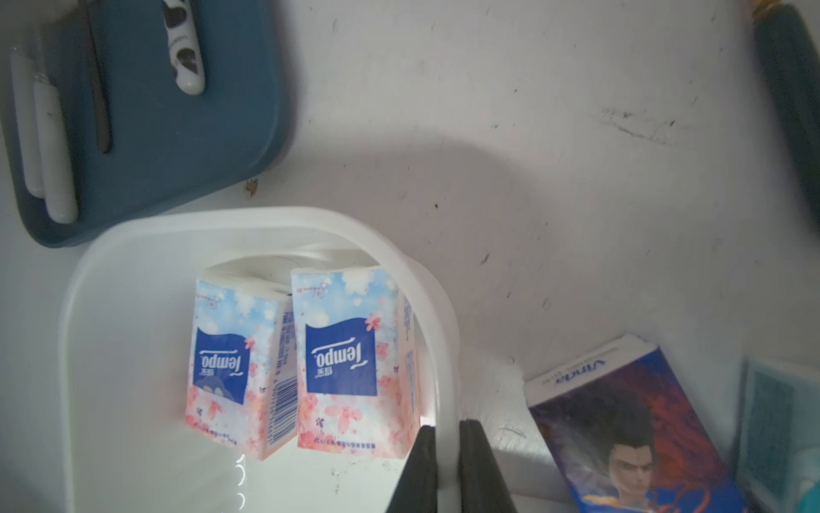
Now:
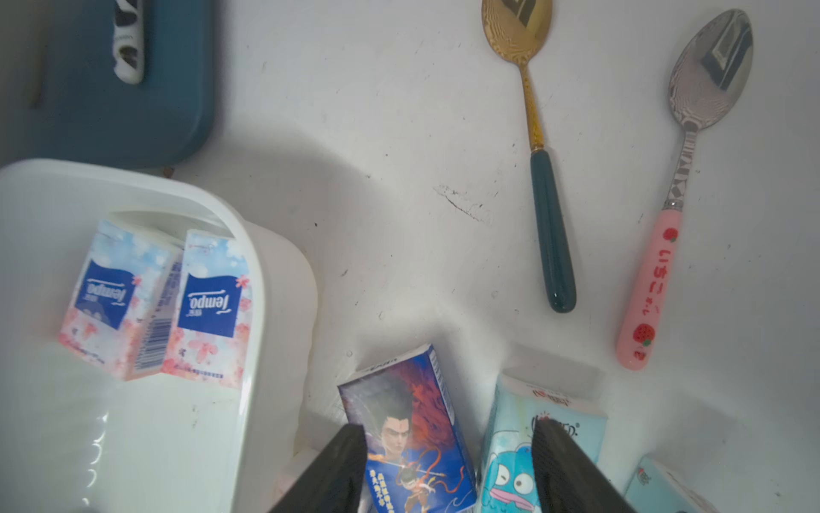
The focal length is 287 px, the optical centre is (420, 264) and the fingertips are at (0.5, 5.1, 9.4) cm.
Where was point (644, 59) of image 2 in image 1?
out of view
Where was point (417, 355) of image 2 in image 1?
[645, 355]
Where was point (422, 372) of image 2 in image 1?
[659, 377]
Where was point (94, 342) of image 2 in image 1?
[222, 421]
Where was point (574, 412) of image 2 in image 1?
out of view
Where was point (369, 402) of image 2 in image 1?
[582, 426]
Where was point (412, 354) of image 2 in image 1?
[631, 353]
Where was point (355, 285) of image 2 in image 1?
[502, 272]
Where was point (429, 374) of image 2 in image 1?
[669, 380]
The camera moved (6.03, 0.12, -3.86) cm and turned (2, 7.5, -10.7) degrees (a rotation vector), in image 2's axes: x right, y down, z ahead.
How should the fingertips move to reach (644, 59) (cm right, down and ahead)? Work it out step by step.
In image 1: out of view, so can't triangulate
Estimated depth: about 16.2 cm
Right of the camera: about 12.6 cm
Down from the camera: about -10.8 cm
From the fingertips = (right, down, depth) - fingertips = (12.6, -10.8, 16.2) - (0.5, 5.1, 9.4) = (12.1, -15.9, 6.8) cm
Would the fingertips close on that exact spot? no
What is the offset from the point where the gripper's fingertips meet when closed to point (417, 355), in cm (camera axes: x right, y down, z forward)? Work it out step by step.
In image 1: (645, 355)
Lens distortion: small
Corrected for the turn = (645, 355) rotated by (-2, -7.5, 10.7) degrees = (573, 392)
Shift in x = 573 - 417 = 156 px
Pixels from centre = 573 - 420 = 153 px
Depth = (focal length * move right - pixels from centre * move ahead) / shift = (287 * 6.03 - 153 * (-3.86)) / 156 = (1730.61 - (-590.58)) / 156 = 2321.19 / 156 = 14.9 cm
Right of the camera: about -0.2 cm
Down from the camera: about 4.4 cm
From the fingertips = (right, down, depth) - fingertips = (-0.2, 4.4, 14.9) - (0.5, 5.1, 9.4) = (-0.7, -0.7, 5.5) cm
Would the fingertips close on that exact spot? no
